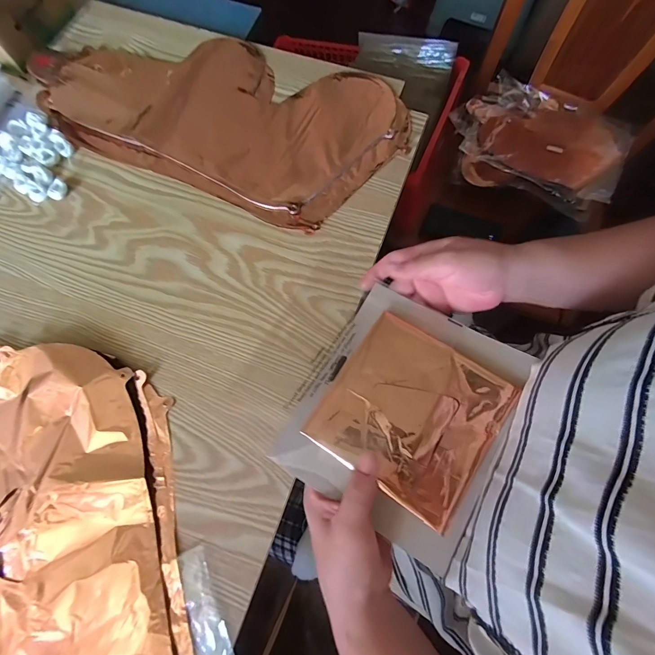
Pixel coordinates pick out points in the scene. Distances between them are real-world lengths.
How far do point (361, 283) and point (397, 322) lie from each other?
6.2 cm

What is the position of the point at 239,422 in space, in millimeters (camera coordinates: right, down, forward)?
(-84, 91, 330)

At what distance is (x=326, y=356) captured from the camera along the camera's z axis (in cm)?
32.1

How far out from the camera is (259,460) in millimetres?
318

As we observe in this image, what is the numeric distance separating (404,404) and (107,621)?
307mm

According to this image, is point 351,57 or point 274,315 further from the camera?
point 351,57

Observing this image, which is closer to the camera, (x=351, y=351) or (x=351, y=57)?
(x=351, y=351)

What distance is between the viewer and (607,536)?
0.541ft

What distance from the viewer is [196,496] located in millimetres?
313

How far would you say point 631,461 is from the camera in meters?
0.178

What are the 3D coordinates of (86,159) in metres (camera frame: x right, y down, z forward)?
(-0.293, -0.205, 0.419)

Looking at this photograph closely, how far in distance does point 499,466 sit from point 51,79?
0.660 meters

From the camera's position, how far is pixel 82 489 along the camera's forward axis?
309mm

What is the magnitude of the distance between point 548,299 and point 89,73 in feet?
1.980

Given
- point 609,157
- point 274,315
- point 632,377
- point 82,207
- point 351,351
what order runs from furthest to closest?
point 609,157 → point 82,207 → point 274,315 → point 351,351 → point 632,377

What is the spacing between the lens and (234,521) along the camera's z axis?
12.07 inches

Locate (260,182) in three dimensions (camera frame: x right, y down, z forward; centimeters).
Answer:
(-7.7, -16.6, 39.6)

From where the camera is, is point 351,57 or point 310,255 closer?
point 310,255

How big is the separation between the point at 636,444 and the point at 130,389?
15.18 inches

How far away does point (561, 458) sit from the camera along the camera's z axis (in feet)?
0.676

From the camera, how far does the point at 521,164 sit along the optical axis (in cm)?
69.3

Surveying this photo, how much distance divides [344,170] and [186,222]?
0.192 m

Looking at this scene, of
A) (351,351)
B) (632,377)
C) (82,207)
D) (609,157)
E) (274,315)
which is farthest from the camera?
(609,157)
